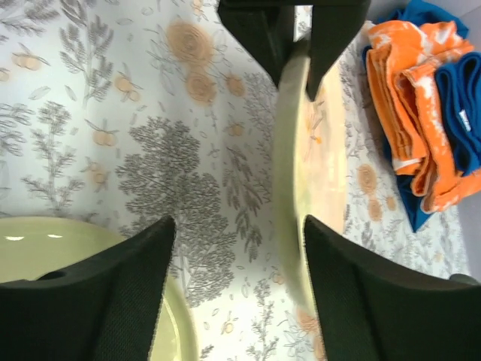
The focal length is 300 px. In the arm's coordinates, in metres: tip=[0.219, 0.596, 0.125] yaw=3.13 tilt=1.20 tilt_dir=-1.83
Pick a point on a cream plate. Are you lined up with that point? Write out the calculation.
Cream plate: at (39, 246)
Going straight down, the gripper lands at: (171, 235)
Error right in the picture ~ -0.086 m
Error up in the picture ~ -0.011 m
Picture right, in the arm's axes = (cos(yaw), sin(yaw)) = (cos(3.13), sin(3.13)) = (-1.000, 0.012)
Picture up, in the arm's axes = (-sin(yaw), cos(yaw)) = (-0.012, -1.000)
Move = error right * picture right + error up * picture up = -0.086 * (-1.000, 0.012) + (-0.011) * (-0.012, -1.000) = (0.086, 0.010) m
Target = tip + move = (0.219, 0.596) + (0.086, 0.010) = (0.305, 0.606) m
Distance to move = sqrt(0.086**2 + 0.010**2) = 0.087 m
Lined up (within 0.02 m)? 0.087 >= 0.02, so no
